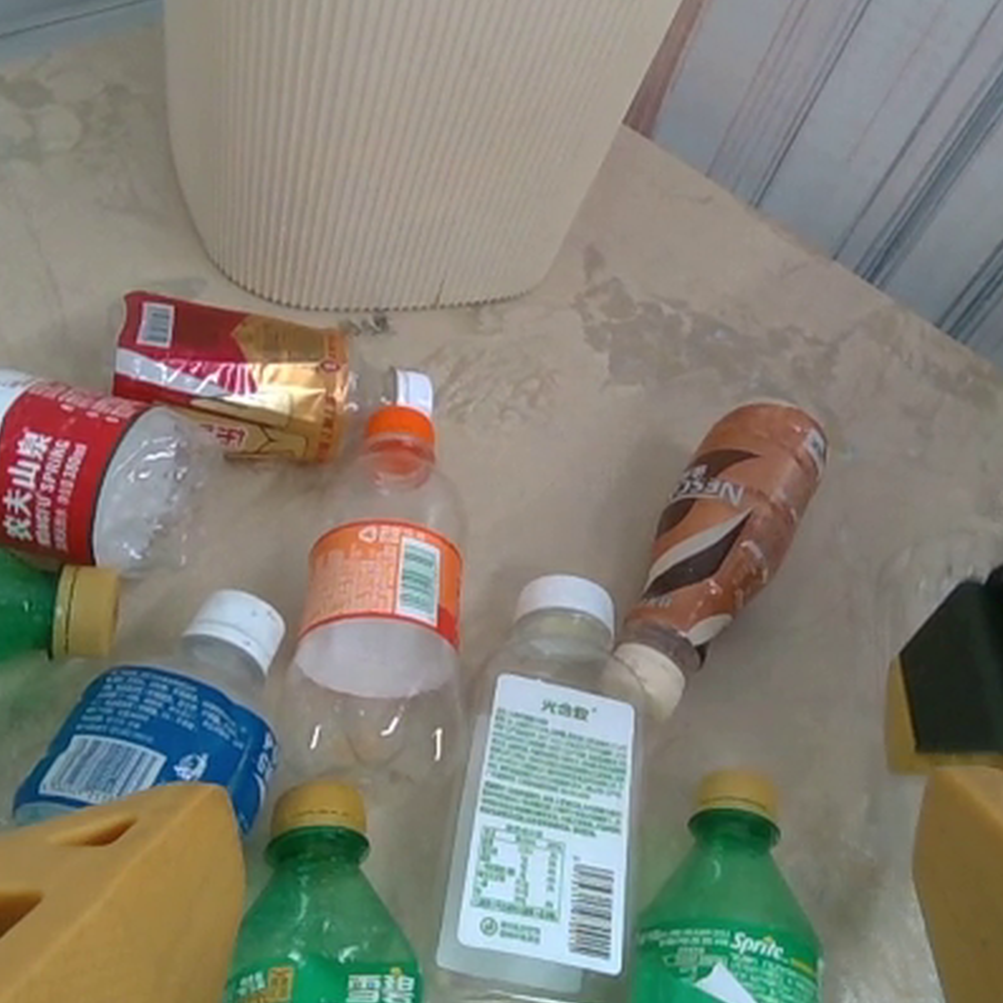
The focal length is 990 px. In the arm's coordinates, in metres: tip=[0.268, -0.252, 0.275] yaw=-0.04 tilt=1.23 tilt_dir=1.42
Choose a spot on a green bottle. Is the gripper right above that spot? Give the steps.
Green bottle: at (728, 968)
Going straight down, the gripper lands: below the picture
Offset right in the picture ~ 0.113 m
Offset up in the picture ~ 0.052 m
Picture right, in the arm's axes = (cos(yaw), sin(yaw)) = (cos(-0.04), sin(-0.04)) = (0.999, -0.040)
Picture up, in the arm's axes = (-sin(yaw), cos(yaw)) = (0.040, 0.999)
Move = offset right * picture right + offset up * picture up = 0.113 * (0.999, -0.040) + 0.052 * (0.040, 0.999) = (0.115, 0.047) m
Goal = tip + move = (0.268, -0.252) + (0.115, 0.047) = (0.383, -0.205) m
Distance to move = sqrt(0.115**2 + 0.047**2) = 0.124 m
Lined up (within 0.02 m)? 0.124 >= 0.02, so no
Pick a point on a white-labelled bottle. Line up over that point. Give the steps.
White-labelled bottle: at (534, 829)
Going straight down, the gripper lands: below the picture
Offset right in the picture ~ 0.056 m
Offset up in the picture ~ 0.092 m
Picture right, in the arm's axes = (cos(yaw), sin(yaw)) = (cos(-0.04), sin(-0.04)) = (0.999, -0.040)
Picture up, in the arm's axes = (-sin(yaw), cos(yaw)) = (0.040, 0.999)
Move = offset right * picture right + offset up * picture up = 0.056 * (0.999, -0.040) + 0.092 * (0.040, 0.999) = (0.060, 0.090) m
Goal = tip + move = (0.268, -0.252) + (0.060, 0.090) = (0.328, -0.162) m
Distance to move = sqrt(0.060**2 + 0.090**2) = 0.108 m
Lined up to begin with (within 0.02 m)? 0.108 >= 0.02, so no
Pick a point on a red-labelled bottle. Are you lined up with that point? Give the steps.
Red-labelled bottle: at (41, 468)
Going straight down, the gripper lands: below the picture
Offset right in the picture ~ -0.123 m
Offset up in the picture ~ 0.177 m
Picture right, in the arm's axes = (cos(yaw), sin(yaw)) = (cos(-0.04), sin(-0.04)) = (0.999, -0.040)
Picture up, in the arm's axes = (-sin(yaw), cos(yaw)) = (0.040, 0.999)
Move = offset right * picture right + offset up * picture up = -0.123 * (0.999, -0.040) + 0.177 * (0.040, 0.999) = (-0.116, 0.182) m
Goal = tip + move = (0.268, -0.252) + (-0.116, 0.182) = (0.152, -0.070) m
Distance to move = sqrt((-0.116)**2 + 0.182**2) = 0.216 m
Lined up (within 0.02 m)? 0.216 >= 0.02, so no
